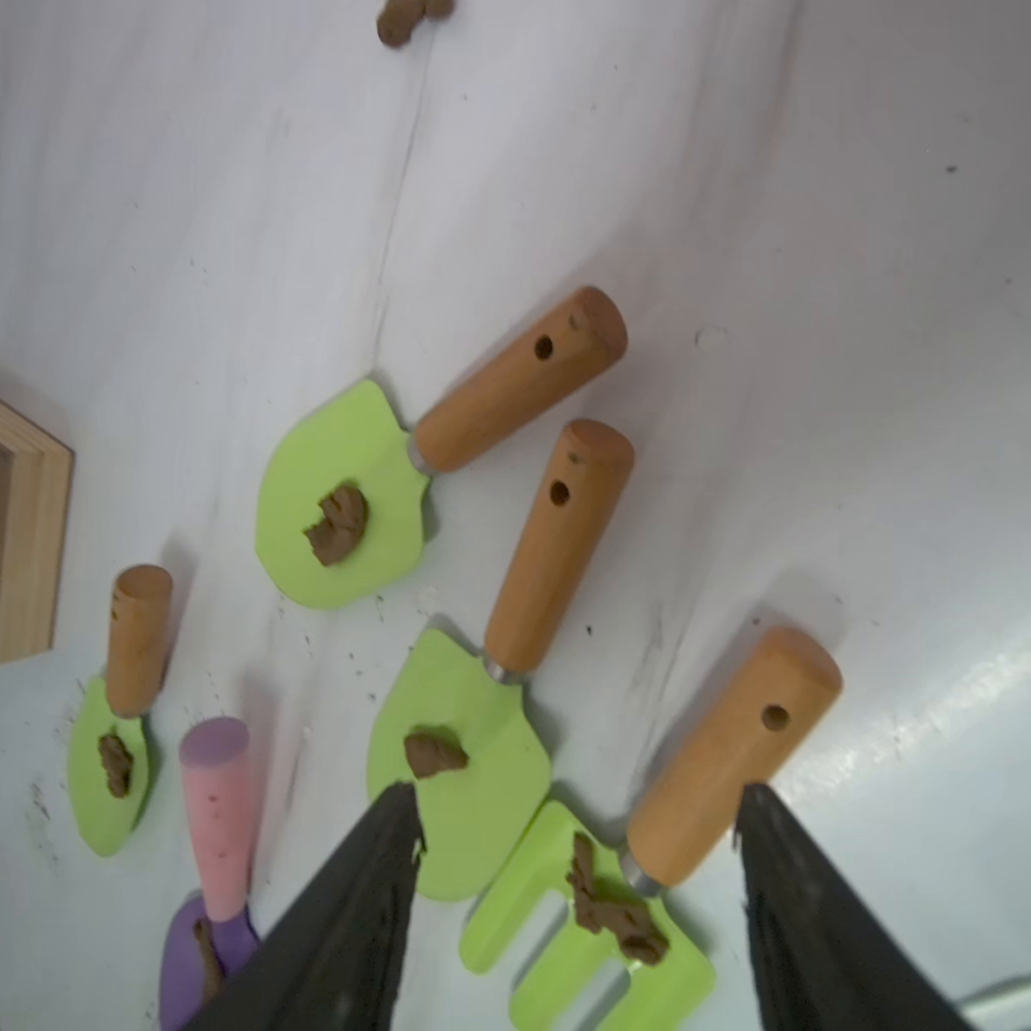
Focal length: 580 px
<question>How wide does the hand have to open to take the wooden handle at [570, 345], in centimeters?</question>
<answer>2.0 cm</answer>
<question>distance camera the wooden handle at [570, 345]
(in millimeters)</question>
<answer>156 mm</answer>
